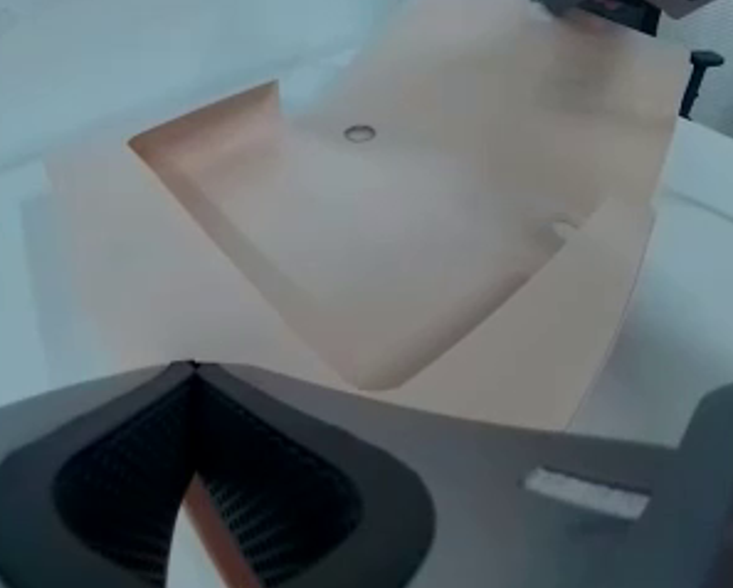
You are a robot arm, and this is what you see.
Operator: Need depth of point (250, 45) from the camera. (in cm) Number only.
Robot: 43.0
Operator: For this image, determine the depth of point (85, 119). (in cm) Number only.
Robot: 30.3
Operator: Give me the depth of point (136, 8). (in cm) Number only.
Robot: 27.7
